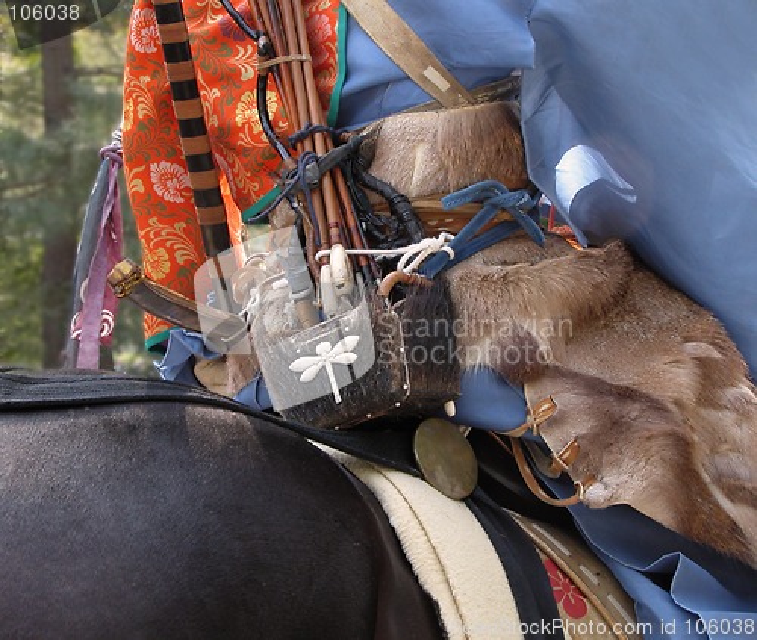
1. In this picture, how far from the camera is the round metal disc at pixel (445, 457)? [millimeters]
1798
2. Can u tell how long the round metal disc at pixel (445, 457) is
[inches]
3.8
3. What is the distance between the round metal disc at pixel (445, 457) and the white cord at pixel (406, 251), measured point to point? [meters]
0.235
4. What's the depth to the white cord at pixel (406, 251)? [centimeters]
175.8
